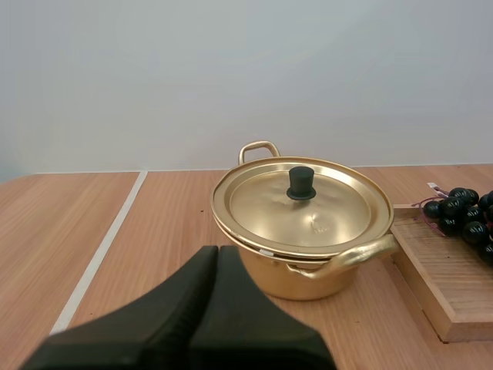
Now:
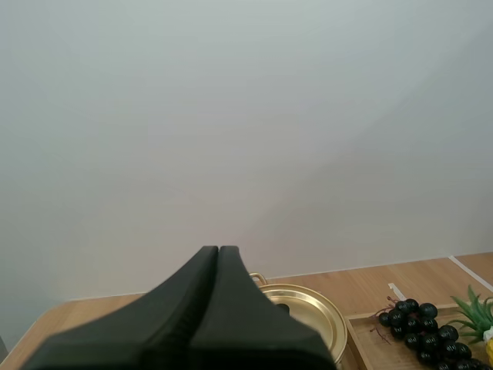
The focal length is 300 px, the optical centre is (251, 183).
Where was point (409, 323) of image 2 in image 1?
[469, 213]
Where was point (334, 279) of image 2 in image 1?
hidden
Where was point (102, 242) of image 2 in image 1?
[70, 98]
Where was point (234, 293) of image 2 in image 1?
on the gripper
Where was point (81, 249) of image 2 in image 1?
[42, 105]
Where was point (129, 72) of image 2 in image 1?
out of view
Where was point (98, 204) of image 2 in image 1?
[59, 39]
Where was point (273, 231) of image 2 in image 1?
[292, 104]
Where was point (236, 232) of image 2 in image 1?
[243, 100]
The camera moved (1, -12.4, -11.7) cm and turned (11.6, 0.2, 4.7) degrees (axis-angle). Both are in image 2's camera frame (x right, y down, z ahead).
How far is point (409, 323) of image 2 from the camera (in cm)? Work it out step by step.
Match in image 1: (469, 213)
Lens distortion: small
With the camera's turn undone = (469, 213) rotated by (-11.6, -0.2, -4.7) degrees = (479, 257)
Disparity in x = 479 - 409 = 70 px
Pixels from centre = 479 - 251 = 228 px
Depth = (focal length * move right - pixels from centre * move ahead) / disparity = (300 * 1 - 228 * (-11.7)) / 70 = (300 - (-2667.6)) / 70 = 2967.6 / 70 = 42.4 cm
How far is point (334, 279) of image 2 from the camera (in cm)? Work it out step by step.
Match in image 1: hidden, so can't triangulate
Depth by eye: about 60.0 cm
